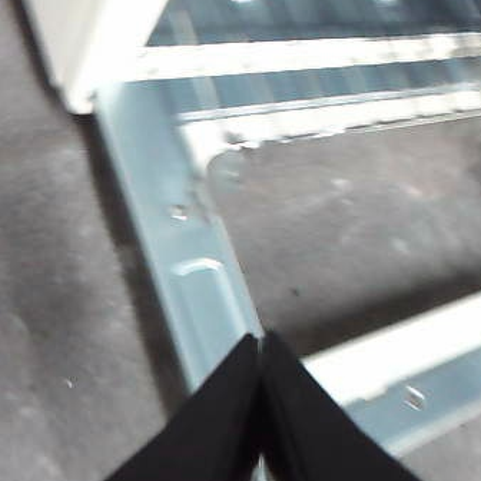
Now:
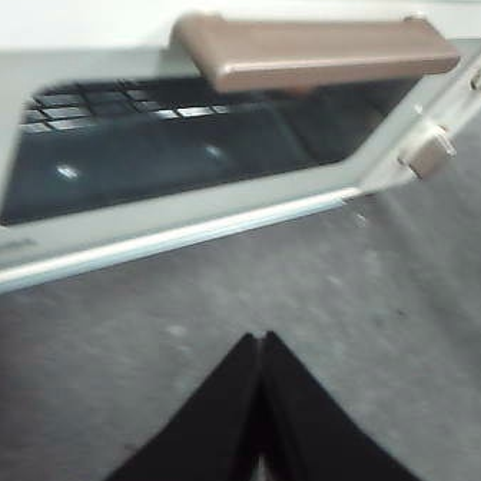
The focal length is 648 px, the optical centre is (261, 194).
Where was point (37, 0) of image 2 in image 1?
out of view
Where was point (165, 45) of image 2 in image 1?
out of view
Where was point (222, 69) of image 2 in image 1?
out of view
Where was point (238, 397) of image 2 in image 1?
on the gripper
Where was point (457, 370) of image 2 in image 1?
out of view
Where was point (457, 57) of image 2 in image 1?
out of view
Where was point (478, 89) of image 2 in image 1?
out of view
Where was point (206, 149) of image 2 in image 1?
out of view
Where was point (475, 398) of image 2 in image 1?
out of view
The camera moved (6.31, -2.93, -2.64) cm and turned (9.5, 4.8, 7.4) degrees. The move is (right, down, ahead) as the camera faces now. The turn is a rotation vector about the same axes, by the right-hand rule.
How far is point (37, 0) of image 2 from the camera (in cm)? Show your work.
Same point in image 1: out of view, so can't triangulate
Depth by eye ≈ 18.0 cm
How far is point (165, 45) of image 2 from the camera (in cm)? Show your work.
Same point in image 1: out of view, so can't triangulate
Depth by eye ≈ 22.2 cm
